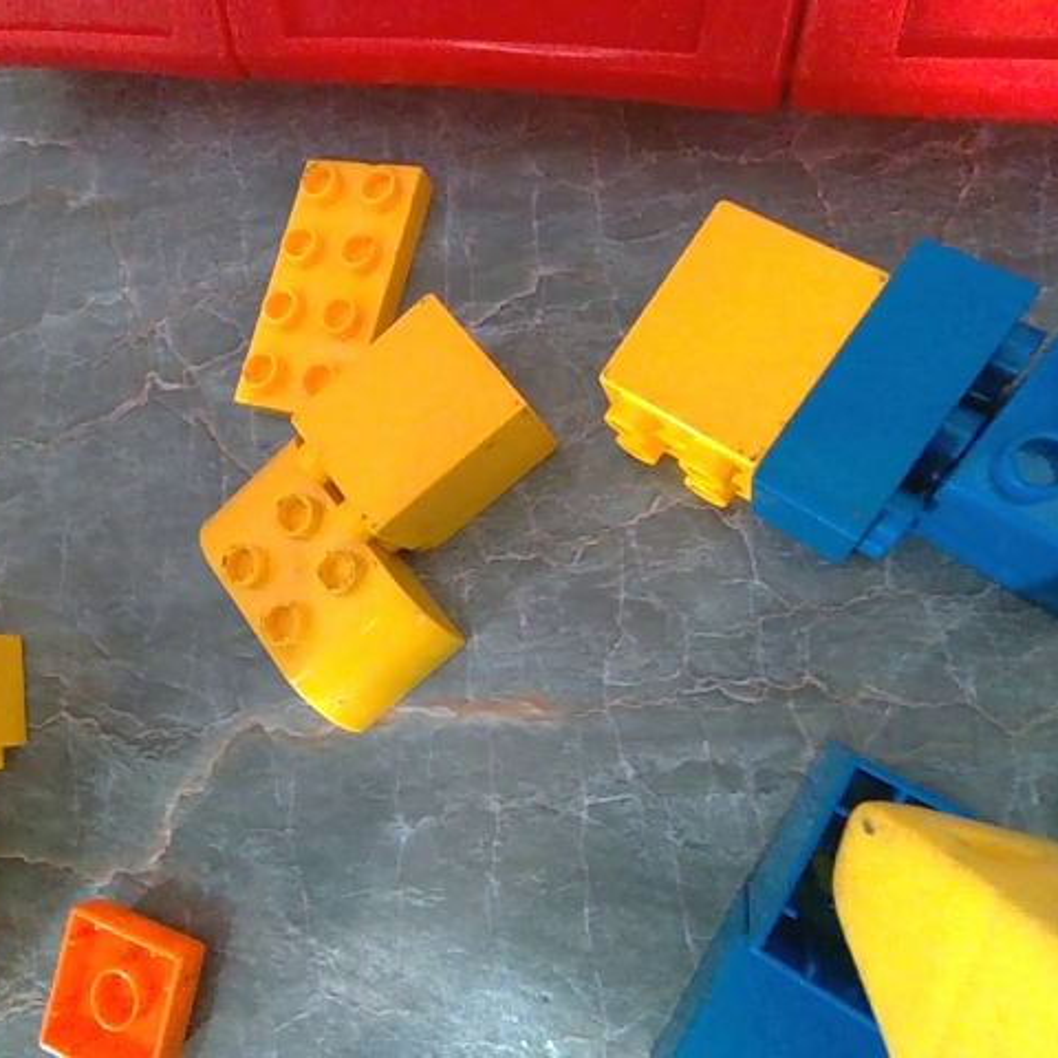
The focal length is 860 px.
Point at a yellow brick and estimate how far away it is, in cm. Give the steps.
Position in the image: (759, 303)
Opposite edges: (666, 450), (801, 235)
Span in pixels = √((801 − 666)² + (450 − 235)²) = 254 px
True span ≈ 4.2 cm
Depth = focal length × true span / span in pixels = 860 × 4.2 / 254 = 14.2 cm
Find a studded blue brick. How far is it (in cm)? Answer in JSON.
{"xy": [911, 386], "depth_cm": 13.5}
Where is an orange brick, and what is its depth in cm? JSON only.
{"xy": [126, 970], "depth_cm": 19.0}
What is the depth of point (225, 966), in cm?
19.5
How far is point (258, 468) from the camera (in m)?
0.21
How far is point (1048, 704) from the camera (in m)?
0.15
